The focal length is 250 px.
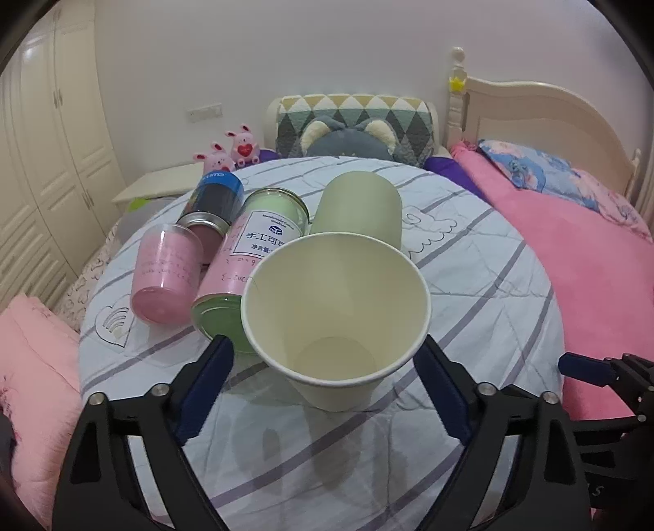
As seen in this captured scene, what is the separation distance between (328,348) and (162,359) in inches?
5.09

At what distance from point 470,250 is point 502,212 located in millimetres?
519

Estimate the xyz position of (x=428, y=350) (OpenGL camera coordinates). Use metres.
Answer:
(0.045, -0.035, -0.095)

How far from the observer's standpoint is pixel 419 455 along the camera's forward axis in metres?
0.10

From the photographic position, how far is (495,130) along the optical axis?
0.86 m

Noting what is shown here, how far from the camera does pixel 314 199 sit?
0.32 metres

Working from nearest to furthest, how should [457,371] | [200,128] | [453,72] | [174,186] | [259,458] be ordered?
[457,371], [259,458], [453,72], [174,186], [200,128]

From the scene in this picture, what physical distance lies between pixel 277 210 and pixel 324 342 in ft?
0.34

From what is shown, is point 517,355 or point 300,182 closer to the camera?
point 517,355

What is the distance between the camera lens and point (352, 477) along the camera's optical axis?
3.98 inches

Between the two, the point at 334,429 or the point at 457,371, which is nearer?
the point at 457,371

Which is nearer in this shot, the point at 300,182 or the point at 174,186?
the point at 300,182

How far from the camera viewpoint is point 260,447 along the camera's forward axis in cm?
11.6

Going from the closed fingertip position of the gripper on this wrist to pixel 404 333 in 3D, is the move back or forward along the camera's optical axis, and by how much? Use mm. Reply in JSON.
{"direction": "back", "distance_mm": 32}

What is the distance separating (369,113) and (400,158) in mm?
237

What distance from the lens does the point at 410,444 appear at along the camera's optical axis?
112mm

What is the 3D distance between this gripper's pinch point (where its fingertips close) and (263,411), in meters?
0.06

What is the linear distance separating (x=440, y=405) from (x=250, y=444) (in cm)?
10.8

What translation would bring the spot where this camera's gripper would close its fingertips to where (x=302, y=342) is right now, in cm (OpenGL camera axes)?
(-1.1, -0.8, -1.1)

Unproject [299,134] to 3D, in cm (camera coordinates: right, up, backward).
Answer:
(-9.4, 54.7, -92.3)

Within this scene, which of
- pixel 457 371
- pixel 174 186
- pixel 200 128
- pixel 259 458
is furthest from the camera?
pixel 200 128

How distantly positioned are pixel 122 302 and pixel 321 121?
912mm

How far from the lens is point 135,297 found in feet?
0.48

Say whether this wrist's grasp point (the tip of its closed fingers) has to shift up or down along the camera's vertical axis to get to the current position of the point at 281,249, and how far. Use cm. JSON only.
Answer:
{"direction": "up", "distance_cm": 4.3}

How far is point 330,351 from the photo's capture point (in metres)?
0.14

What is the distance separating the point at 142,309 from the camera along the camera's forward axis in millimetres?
155

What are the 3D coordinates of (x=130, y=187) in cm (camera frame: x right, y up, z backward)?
(-124.9, 52.6, -122.9)
